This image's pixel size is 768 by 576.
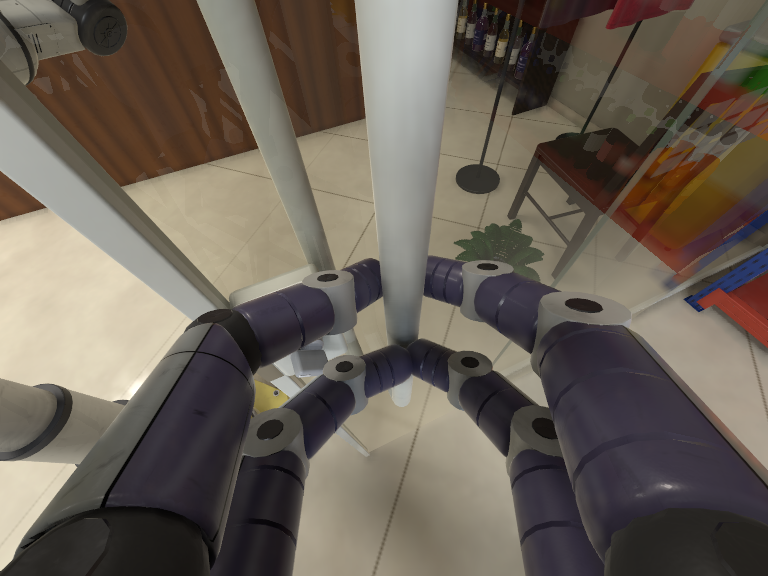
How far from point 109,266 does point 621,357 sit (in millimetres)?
2324

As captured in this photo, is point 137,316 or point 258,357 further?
point 137,316

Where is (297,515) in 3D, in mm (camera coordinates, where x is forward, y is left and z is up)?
(115, 33, -86)

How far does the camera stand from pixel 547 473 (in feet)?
0.370

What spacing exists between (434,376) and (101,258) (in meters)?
2.314

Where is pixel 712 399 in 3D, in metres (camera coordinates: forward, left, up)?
(1.213, -1.308, -0.444)

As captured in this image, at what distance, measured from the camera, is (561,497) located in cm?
10.4

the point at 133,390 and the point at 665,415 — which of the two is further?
the point at 133,390

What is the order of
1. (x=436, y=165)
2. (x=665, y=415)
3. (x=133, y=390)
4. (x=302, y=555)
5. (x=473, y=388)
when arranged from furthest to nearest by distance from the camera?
(x=133, y=390) > (x=302, y=555) > (x=473, y=388) > (x=436, y=165) > (x=665, y=415)

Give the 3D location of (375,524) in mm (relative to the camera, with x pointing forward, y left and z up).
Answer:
(1048, 29, -814)

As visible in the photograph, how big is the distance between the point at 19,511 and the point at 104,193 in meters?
1.797

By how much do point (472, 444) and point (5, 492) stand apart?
1778mm

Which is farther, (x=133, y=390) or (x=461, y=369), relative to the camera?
(x=133, y=390)

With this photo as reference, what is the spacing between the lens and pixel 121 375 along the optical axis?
1380 mm

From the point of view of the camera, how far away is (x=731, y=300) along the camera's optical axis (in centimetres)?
128.4

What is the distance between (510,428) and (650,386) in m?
0.082

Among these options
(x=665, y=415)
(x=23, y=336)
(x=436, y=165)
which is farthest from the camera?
(x=23, y=336)

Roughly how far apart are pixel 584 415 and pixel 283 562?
0.102 metres

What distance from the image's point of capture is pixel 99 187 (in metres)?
0.118

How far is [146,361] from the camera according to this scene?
141.1 cm

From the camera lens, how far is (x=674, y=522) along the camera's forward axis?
0.046 m

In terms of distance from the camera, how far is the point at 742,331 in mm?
1358

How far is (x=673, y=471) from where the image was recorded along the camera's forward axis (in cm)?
5.1
